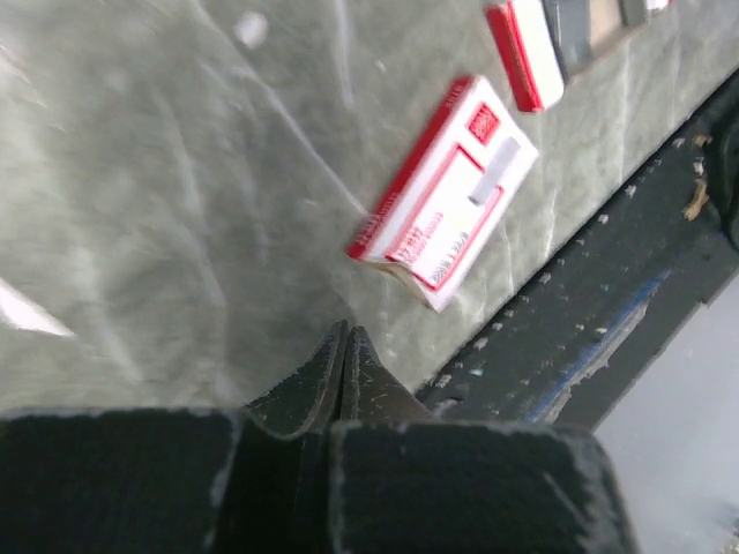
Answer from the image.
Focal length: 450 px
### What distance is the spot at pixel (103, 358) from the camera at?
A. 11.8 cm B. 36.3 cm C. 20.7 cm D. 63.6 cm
A

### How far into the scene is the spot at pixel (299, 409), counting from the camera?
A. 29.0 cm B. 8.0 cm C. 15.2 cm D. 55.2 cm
B

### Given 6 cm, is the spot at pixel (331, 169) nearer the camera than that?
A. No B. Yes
A

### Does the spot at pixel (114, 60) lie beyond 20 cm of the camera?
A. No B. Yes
A

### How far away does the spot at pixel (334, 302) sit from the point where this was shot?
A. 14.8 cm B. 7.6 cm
A

